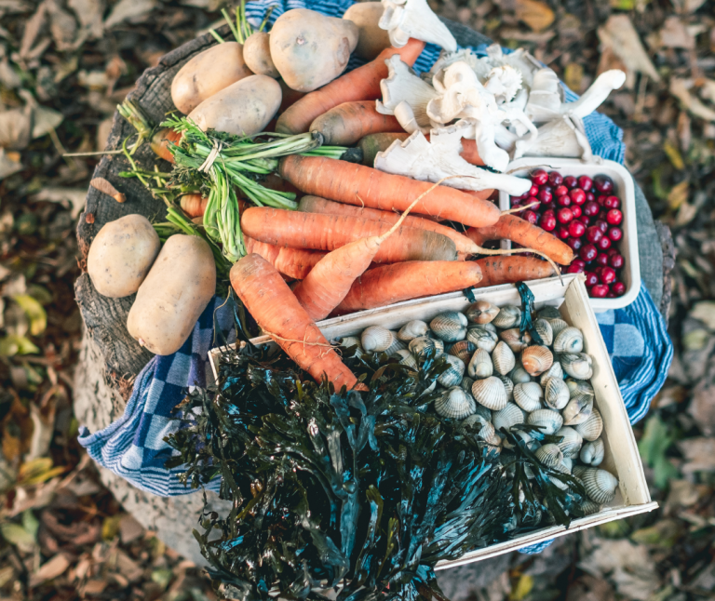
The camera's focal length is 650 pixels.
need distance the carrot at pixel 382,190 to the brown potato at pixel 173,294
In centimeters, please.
Looks like 19.1 cm.

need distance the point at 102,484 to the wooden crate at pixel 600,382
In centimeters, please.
Looks like 51.9 cm.

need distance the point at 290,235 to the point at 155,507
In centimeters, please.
Looks like 31.5 cm.

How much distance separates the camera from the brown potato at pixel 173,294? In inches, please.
Estimated at 20.1 in.

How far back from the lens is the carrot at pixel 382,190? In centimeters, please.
Its depth is about 54.9 cm.

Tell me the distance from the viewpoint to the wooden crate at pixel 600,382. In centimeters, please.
Roughly 50.4 cm from the viewpoint.

